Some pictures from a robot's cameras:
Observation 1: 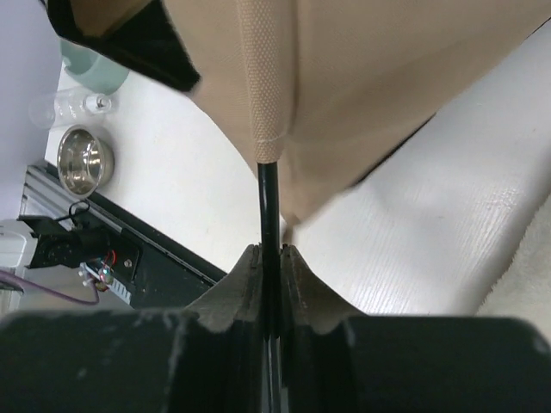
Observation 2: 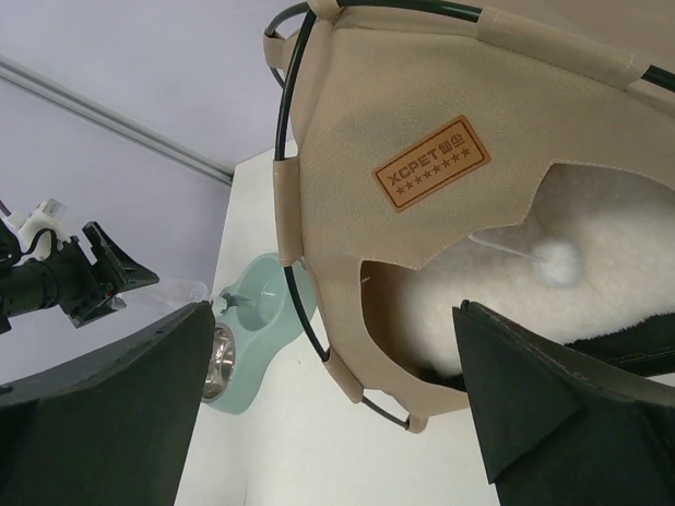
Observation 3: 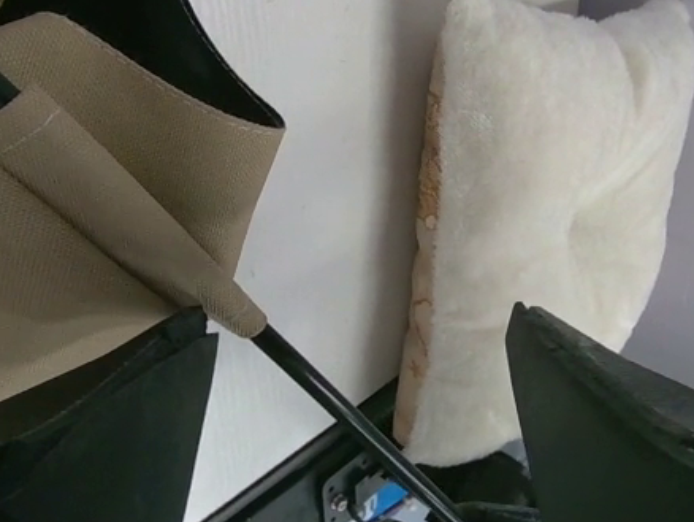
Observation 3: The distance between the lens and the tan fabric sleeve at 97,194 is 145 mm.
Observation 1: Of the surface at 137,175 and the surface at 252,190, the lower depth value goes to the surface at 252,190.
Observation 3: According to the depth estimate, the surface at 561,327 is 121 mm from the camera.
